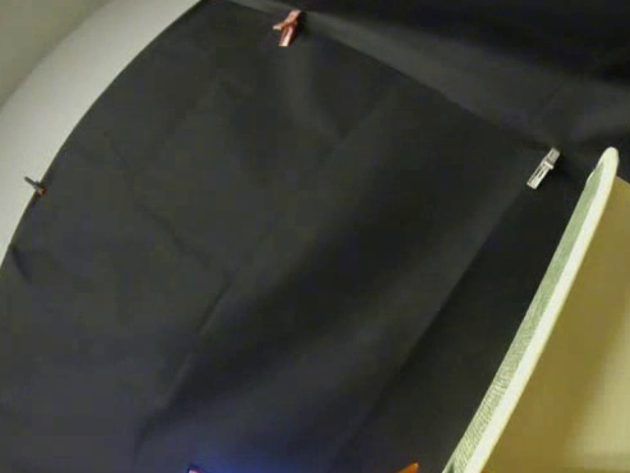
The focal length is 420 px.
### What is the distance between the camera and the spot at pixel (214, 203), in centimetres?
91.5 centimetres.

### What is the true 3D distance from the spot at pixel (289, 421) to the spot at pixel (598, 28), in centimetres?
101.7 centimetres.

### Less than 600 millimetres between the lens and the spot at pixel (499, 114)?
No.

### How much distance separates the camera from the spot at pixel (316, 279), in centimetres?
82.4 centimetres.

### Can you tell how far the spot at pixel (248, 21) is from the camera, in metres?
1.061 metres.

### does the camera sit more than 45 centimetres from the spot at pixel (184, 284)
Yes.

